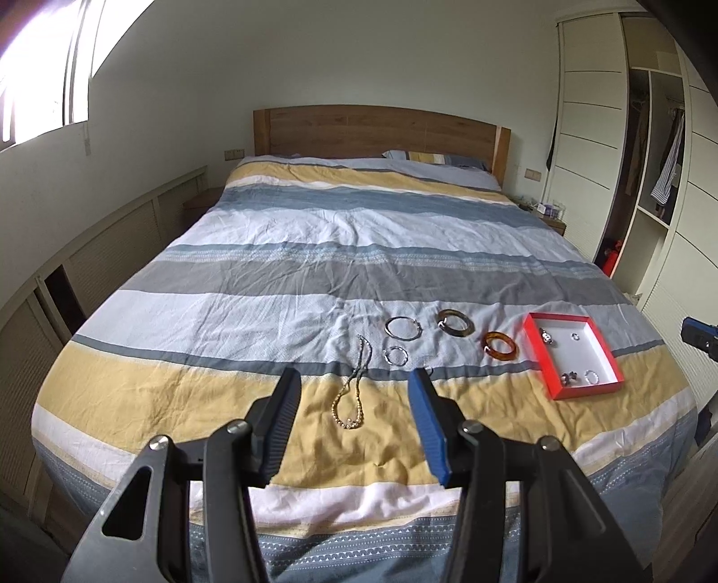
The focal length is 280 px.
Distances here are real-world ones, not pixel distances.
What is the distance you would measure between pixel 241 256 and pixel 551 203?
7.634 feet

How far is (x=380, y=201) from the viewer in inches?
45.76

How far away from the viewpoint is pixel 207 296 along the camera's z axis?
551 millimetres

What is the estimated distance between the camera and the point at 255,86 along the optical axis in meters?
1.414

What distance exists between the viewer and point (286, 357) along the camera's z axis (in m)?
0.435

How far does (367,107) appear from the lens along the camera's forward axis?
152.7 centimetres

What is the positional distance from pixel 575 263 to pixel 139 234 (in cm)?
209.2

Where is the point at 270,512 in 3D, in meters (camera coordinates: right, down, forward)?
(-0.097, 0.242, 0.237)

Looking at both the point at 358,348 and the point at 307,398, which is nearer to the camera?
the point at 307,398

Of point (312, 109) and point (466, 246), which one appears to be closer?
point (466, 246)

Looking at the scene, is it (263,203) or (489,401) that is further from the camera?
(263,203)

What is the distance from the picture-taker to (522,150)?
165.9cm

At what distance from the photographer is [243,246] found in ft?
2.509

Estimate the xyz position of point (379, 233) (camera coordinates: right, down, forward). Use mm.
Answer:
(78, -223, 873)

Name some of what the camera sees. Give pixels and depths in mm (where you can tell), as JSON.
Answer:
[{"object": "dark bangle", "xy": [456, 322]}, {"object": "beaded necklace", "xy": [352, 395]}, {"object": "small bracelet", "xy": [396, 355]}, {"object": "striped bed", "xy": [314, 251], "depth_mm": 740}, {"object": "silver hoop", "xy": [403, 328]}, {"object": "low wall panel", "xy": [112, 251]}]

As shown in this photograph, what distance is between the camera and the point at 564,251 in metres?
0.875

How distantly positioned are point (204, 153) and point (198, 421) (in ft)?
6.997

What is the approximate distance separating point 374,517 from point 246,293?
0.497 meters
